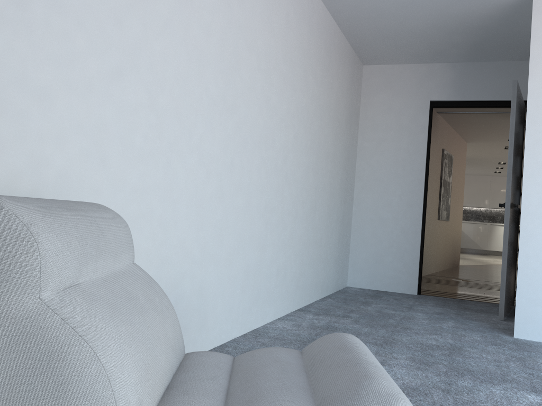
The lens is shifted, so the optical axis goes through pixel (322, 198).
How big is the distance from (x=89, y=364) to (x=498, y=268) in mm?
9479

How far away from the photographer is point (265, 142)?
116 inches

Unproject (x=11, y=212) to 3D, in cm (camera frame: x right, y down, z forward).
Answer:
(-53, 2, 80)

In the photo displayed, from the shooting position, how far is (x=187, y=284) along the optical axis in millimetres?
2201

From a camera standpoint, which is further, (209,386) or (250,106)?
(250,106)

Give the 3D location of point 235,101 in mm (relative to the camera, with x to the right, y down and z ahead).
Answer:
(-473, -530, 2537)

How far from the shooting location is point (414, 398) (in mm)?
1972

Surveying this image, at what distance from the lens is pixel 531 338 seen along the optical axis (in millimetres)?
3220

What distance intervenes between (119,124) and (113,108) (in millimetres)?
63

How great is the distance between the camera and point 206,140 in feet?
7.51

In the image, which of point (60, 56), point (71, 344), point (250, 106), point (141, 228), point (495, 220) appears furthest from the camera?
point (495, 220)

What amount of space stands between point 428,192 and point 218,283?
5.00 meters

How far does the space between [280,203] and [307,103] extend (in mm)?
881

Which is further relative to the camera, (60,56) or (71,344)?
(60,56)

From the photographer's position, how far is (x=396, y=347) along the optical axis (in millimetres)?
2774

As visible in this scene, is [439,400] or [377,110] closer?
[439,400]

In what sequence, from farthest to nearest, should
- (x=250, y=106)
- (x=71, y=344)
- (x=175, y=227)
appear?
(x=250, y=106), (x=175, y=227), (x=71, y=344)

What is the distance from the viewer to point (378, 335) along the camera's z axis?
3.03m

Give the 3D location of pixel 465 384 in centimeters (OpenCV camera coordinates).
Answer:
(68, 88, 220)

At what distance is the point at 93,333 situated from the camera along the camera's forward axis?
82 cm

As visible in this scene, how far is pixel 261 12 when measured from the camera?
9.09 feet

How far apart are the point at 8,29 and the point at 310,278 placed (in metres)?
2.99

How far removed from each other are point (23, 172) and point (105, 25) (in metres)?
0.60
